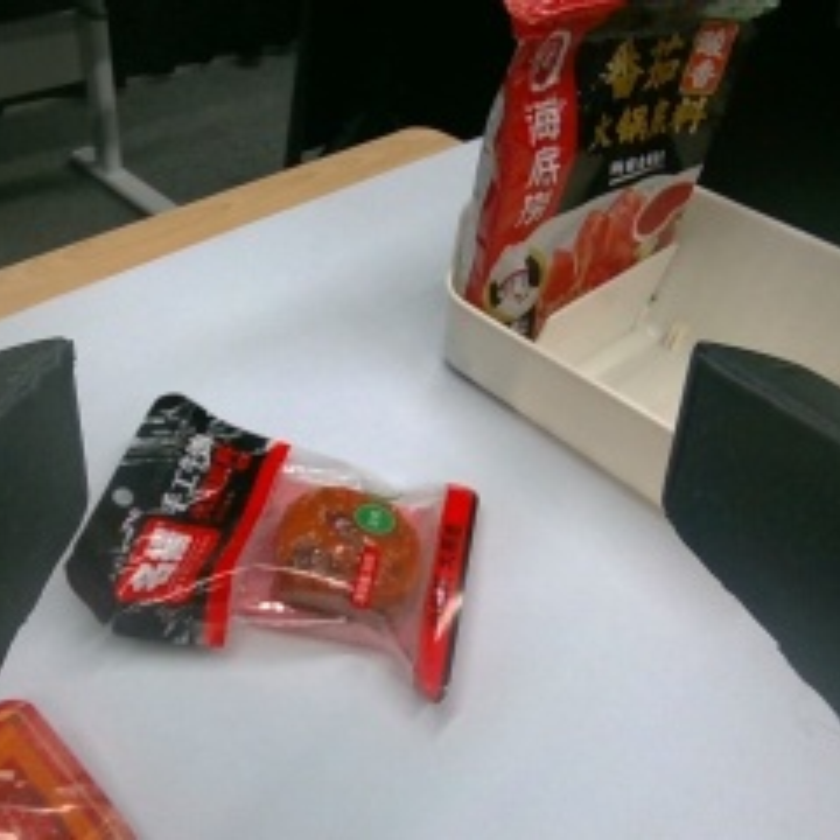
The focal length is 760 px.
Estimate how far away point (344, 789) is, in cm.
25.3
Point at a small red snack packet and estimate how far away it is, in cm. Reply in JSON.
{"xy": [243, 530], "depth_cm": 31.0}
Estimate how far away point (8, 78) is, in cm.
163.7
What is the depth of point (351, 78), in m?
1.524
